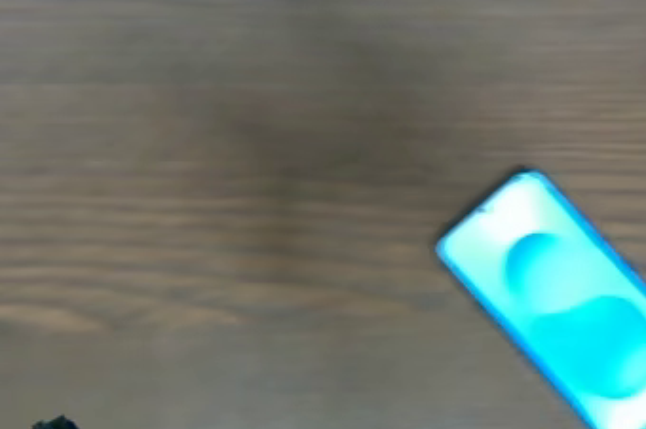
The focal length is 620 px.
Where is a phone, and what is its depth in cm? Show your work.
Position in the image: (529, 257)
Opposite edges: (531, 359), (632, 269)
Size in pixels = sqrt((632 - 531)^2 + (359 - 269)^2) = 135 px
Actual size ≈ 7.5 cm
Depth = focal length * actual size / size in pixels = 620 * 7.5 / 135 = 34.4 cm
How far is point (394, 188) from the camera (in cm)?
35.0
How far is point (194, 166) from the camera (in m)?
0.35
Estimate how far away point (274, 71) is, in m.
0.36
